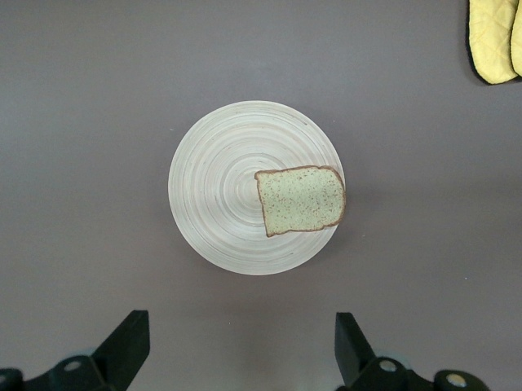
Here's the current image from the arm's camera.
Measure the width of the bread at (303, 199) from the image.
Answer:
5.6 inches
What depth would a depth sensor at the camera report for the bread at (303, 199)?
Answer:
20.6 inches
In this picture, how far from the camera is the plate at (245, 138)?
Answer:
20.8 inches
